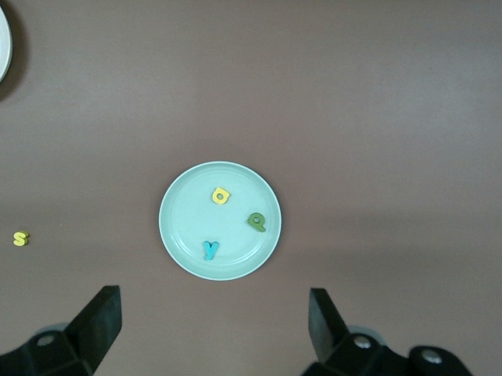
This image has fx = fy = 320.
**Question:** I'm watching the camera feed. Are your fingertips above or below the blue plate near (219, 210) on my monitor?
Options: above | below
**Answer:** below

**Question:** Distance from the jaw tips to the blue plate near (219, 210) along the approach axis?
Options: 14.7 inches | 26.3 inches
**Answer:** 14.7 inches

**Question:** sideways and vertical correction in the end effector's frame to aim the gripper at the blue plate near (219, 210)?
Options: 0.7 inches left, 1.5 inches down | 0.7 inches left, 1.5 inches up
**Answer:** 0.7 inches left, 1.5 inches down

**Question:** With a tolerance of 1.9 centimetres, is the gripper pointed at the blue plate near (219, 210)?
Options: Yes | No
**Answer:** No

